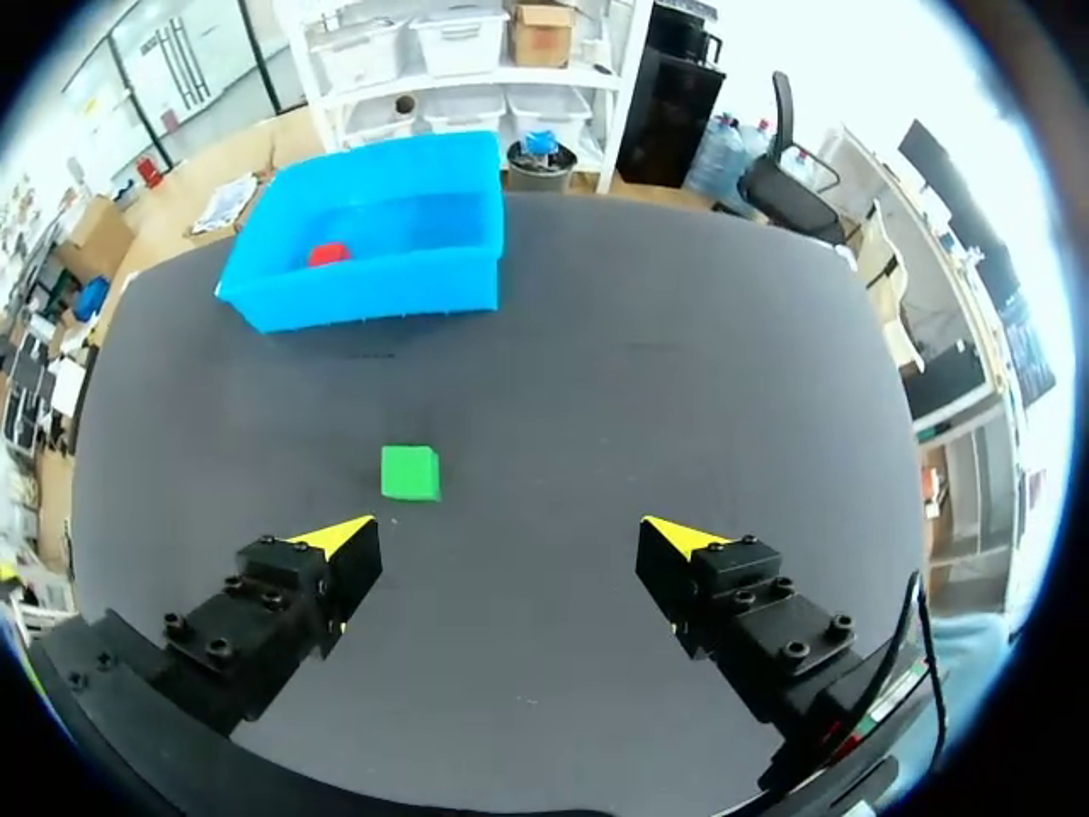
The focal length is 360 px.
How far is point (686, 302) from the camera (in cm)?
28.2
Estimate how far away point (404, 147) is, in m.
0.258
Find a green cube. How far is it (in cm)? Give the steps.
Pixel: (409, 472)
Endpoints: (410, 446), (410, 501)
Size in pixels = 501 - 446 = 55 px
Physical size ~ 3.1 cm
Depth = focal length * physical size / size in pixels = 360 * 3.1 / 55 = 20.3 cm
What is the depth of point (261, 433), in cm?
22.5
